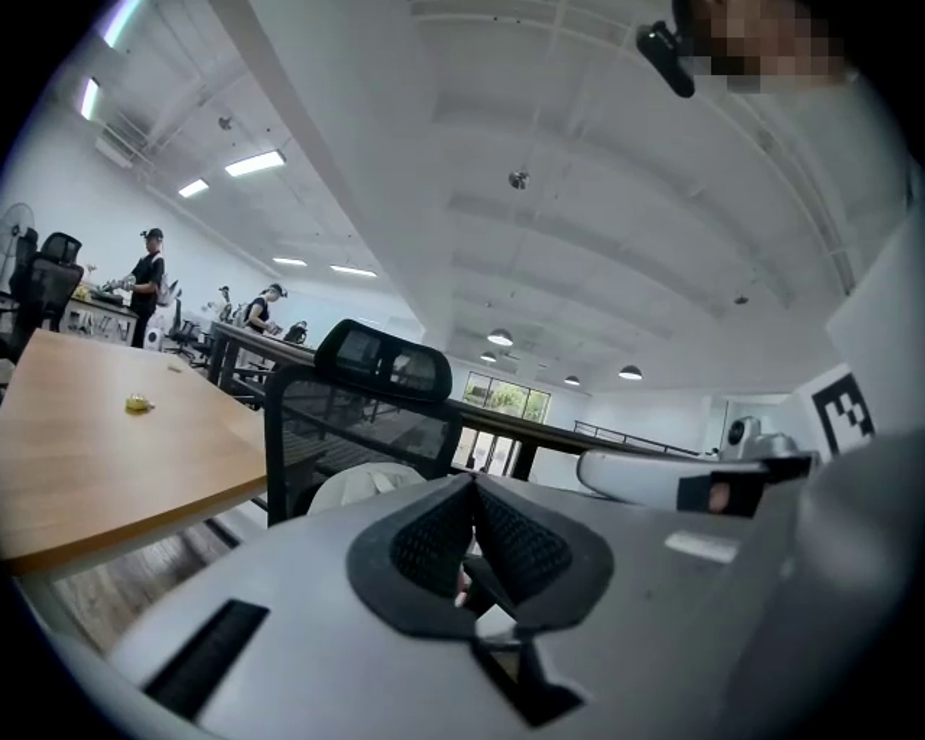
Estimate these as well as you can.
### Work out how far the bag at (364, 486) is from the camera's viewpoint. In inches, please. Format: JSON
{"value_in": 14.4}

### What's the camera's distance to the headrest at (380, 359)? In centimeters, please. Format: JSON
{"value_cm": 56.3}

